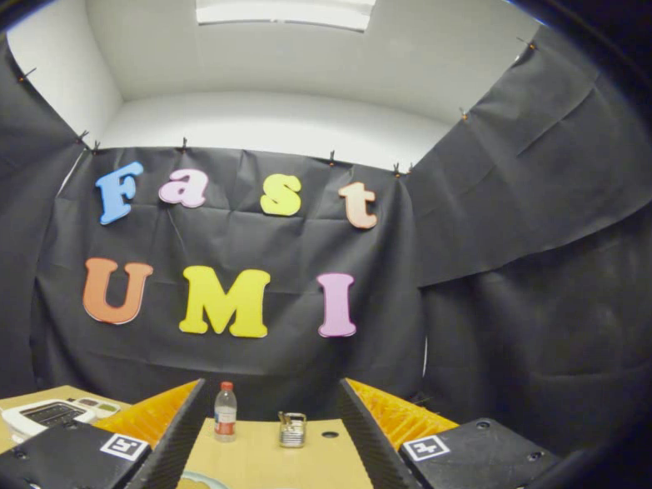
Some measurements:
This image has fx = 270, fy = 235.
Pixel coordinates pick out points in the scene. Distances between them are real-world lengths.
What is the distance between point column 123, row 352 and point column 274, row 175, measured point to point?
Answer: Roughly 118.6 centimetres in a straight line.
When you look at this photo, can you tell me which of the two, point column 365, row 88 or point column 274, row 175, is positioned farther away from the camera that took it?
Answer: Point column 365, row 88, it's more distant.
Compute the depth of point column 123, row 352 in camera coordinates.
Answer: Looks like 75.6 centimetres.
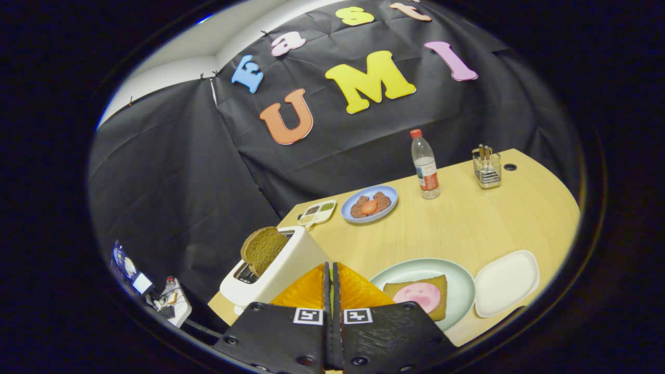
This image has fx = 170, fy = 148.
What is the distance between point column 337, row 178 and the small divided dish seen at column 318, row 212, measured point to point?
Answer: Roughly 29.2 centimetres in a straight line.
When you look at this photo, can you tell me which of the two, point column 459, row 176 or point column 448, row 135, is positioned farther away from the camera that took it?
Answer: Point column 448, row 135, it's more distant.
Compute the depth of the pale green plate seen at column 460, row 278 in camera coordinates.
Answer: Looks like 18.2 centimetres.
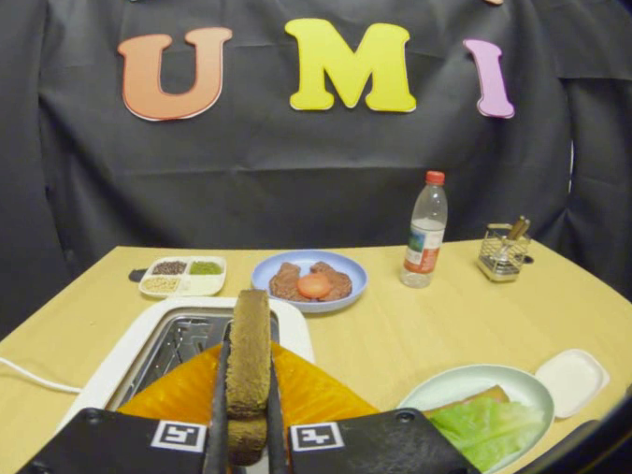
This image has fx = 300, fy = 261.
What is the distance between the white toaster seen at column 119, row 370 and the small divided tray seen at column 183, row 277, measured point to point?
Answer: Roughly 42.5 centimetres in a straight line.
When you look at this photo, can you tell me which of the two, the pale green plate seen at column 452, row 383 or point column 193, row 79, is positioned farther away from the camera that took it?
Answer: Point column 193, row 79, it's more distant.
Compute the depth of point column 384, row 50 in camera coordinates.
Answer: Looks like 69.0 centimetres.
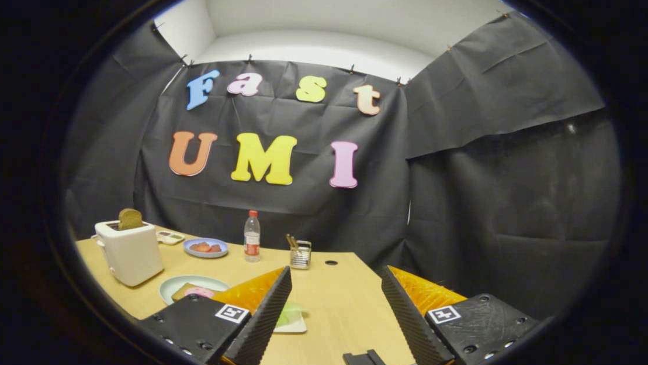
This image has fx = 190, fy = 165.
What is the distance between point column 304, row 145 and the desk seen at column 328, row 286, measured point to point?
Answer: Roughly 87.8 centimetres in a straight line.
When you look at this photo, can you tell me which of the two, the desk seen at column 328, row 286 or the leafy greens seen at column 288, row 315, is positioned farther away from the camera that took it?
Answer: The desk, it's more distant.
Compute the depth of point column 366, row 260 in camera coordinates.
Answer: Looks like 107.5 centimetres.
